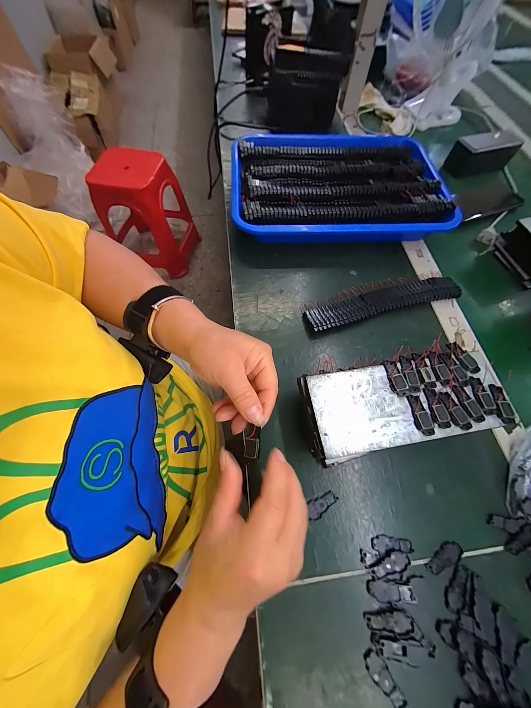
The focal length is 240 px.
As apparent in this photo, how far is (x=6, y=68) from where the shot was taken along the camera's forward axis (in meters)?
1.44

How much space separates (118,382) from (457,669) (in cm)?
38.0

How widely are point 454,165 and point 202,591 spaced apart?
78.0 cm

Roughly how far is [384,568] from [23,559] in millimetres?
285

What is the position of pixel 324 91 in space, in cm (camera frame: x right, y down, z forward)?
(12.4, -55.7, 51.9)

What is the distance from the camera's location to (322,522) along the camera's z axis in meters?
0.25

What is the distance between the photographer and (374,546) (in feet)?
0.79

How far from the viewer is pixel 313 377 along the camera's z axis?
0.25m

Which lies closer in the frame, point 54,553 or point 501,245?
point 54,553

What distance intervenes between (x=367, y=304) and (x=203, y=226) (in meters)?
1.56

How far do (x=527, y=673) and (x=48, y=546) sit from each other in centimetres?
39.3

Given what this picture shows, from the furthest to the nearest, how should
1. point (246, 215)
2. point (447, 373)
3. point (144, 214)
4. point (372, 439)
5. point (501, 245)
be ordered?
point (144, 214) > point (501, 245) > point (246, 215) > point (447, 373) > point (372, 439)

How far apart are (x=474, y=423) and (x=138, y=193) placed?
1.35 meters

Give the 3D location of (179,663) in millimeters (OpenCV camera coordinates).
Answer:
(-61, 220, 174)

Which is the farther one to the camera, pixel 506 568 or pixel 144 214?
pixel 144 214

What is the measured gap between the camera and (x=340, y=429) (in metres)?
0.23

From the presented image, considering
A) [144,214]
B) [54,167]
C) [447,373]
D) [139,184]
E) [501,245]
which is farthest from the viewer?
[54,167]

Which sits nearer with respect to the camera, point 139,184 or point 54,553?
point 54,553

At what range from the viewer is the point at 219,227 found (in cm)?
159.5

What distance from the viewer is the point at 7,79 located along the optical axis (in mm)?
1412

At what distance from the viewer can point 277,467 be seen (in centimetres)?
19.1

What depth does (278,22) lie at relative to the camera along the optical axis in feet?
1.95

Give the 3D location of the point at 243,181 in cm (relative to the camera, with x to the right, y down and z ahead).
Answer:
(-3.8, -30.0, 42.6)
